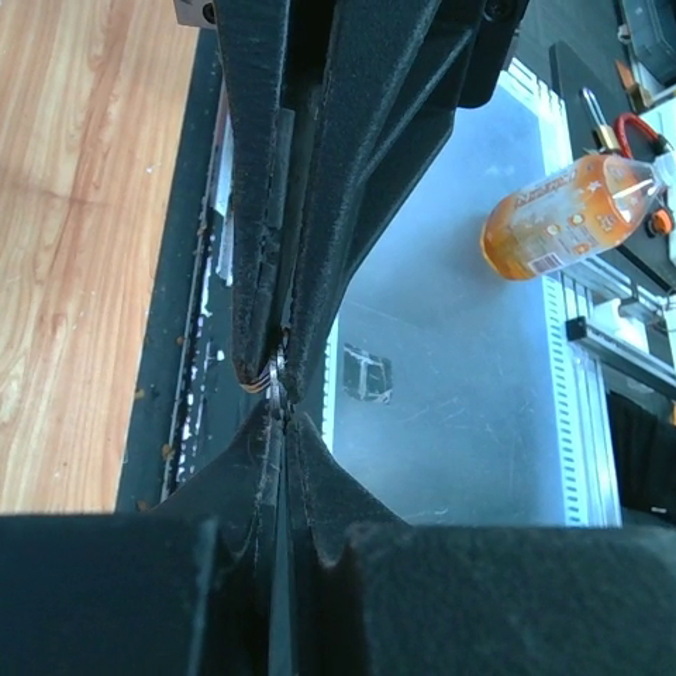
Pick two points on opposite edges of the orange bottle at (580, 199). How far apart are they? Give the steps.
Real span ≈ 9.2 cm
Endpoints: (565, 169), (606, 249)
Apparent span = √((606 − 565)² + (249 − 169)²) = 90 px
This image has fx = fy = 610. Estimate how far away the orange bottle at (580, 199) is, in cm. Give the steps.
Depth = focal length × real span / apparent span = 610 × 9.2 / 90 = 62.4 cm
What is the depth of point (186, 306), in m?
0.449
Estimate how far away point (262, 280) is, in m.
0.103
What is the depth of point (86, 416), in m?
0.373
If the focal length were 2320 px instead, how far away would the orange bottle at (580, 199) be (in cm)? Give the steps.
Depth = focal length × real span / apparent span = 2320 × 9.2 / 90 = 237.2 cm
